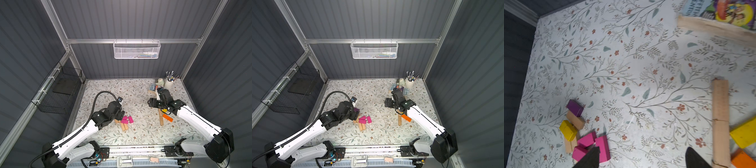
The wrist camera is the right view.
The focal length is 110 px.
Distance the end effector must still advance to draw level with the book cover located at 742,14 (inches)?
7 in
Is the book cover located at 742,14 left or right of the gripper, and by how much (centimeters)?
Right: 19 cm
